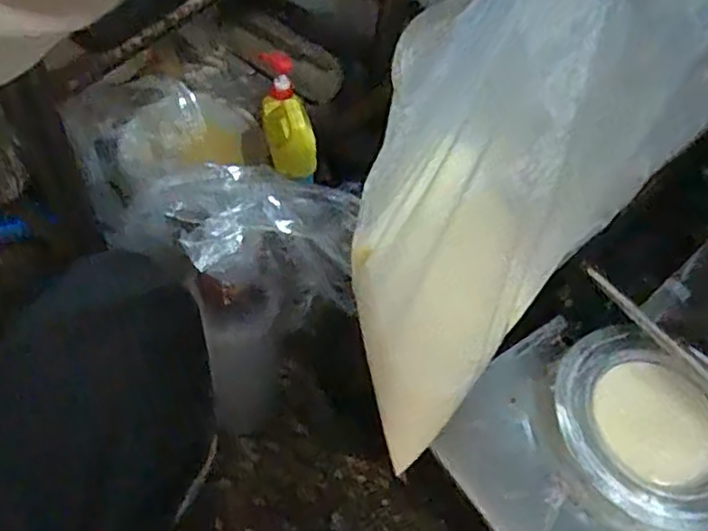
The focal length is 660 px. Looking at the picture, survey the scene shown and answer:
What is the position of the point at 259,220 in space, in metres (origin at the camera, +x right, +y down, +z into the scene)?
(-0.069, -0.032, 0.478)

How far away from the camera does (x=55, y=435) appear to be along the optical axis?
2.761ft

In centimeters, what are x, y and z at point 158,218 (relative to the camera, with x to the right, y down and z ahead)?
(-24.9, -5.9, 83.0)

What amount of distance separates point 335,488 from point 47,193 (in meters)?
0.529

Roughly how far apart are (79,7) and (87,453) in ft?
2.597

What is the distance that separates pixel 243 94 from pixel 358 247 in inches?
29.80

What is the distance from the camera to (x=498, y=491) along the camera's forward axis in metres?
0.396

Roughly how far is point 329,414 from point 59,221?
0.444 m

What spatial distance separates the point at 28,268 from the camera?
2.688 ft

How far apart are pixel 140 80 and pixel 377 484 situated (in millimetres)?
652

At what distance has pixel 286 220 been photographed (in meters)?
0.483

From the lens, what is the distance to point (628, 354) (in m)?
0.438

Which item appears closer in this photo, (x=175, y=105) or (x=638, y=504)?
(x=638, y=504)

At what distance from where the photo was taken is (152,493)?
86.3 centimetres

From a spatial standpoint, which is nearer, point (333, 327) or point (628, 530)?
point (628, 530)

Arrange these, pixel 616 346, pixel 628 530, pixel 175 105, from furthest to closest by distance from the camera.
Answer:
pixel 175 105 > pixel 616 346 > pixel 628 530

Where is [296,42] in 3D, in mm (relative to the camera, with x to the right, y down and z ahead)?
(-92, -352, 1047)

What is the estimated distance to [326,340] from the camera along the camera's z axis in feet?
3.114

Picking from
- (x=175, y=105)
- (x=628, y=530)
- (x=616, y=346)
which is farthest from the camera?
(x=175, y=105)

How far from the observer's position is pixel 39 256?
82.2 cm

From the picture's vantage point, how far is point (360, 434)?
92.3cm

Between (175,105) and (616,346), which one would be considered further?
(175,105)

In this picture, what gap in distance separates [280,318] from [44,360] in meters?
0.315
